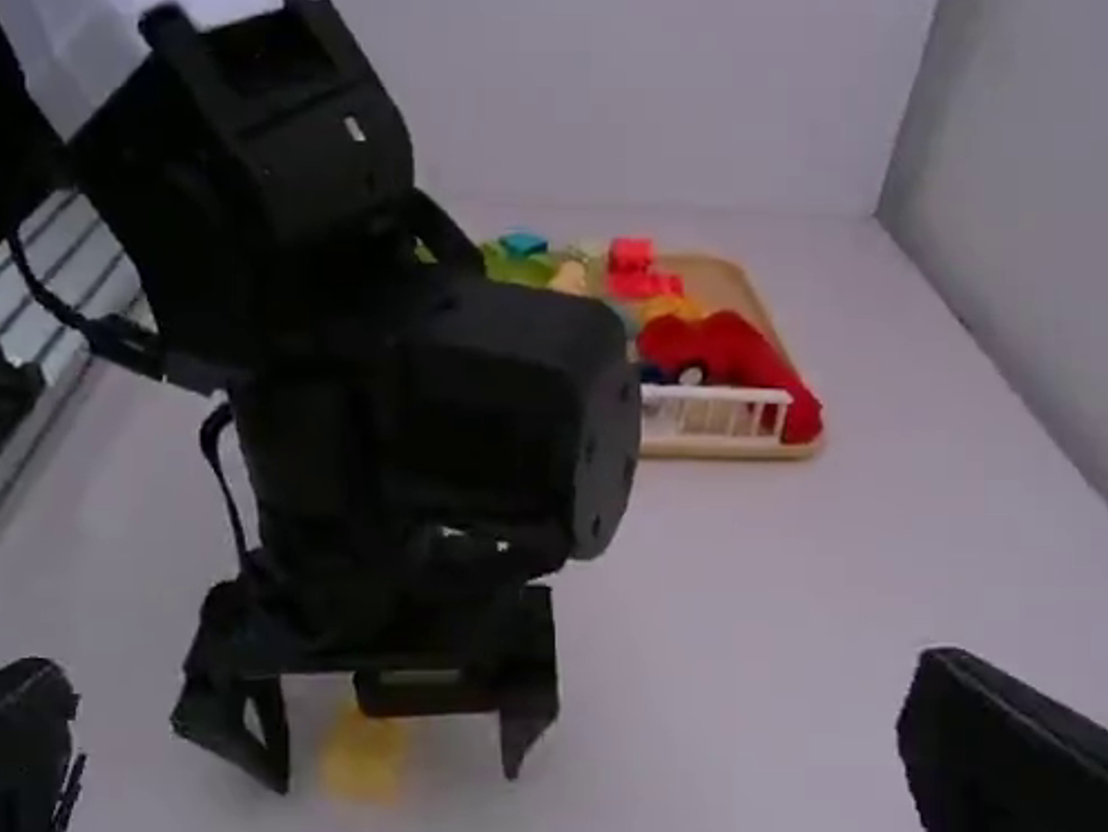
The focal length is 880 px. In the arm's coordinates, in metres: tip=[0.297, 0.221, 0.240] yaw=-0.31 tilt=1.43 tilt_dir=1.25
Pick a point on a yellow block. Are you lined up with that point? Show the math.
Yellow block: at (366, 750)
Going straight down, the gripper lands: below the picture
Error right in the picture ≈ -0.041 m
Error up in the picture ≈ 0.171 m
Picture right, in the arm's axes = (cos(yaw), sin(yaw)) = (cos(-0.31), sin(-0.31)) = (0.952, -0.305)
Picture up, in the arm's axes = (-sin(yaw), cos(yaw)) = (0.305, 0.952)
Move = error right * picture right + error up * picture up = -0.041 * (0.952, -0.305) + 0.171 * (0.305, 0.952) = (0.013, 0.175) m
Target = tip + move = (0.297, 0.221) + (0.013, 0.175) = (0.310, 0.396) m
Length of the move = sqrt(0.013^2 + 0.175^2) = 0.175 m
Lined up (within 0.02 m)? 0.175 >= 0.02, so no
